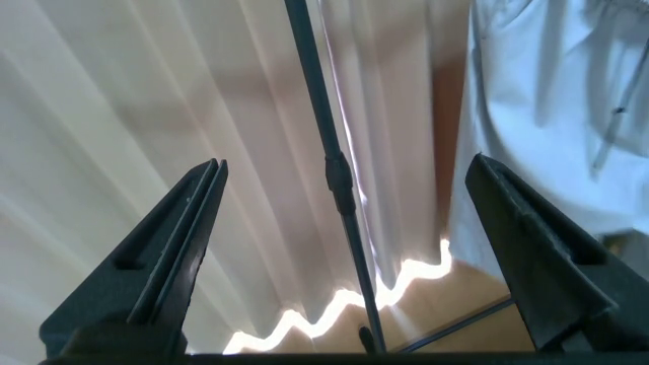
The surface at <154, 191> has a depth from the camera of 26.7 inches.
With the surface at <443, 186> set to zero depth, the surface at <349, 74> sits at -13.1 inches.
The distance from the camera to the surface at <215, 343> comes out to 42.5 inches.
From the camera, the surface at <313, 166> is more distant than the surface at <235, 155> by 4.5 inches.
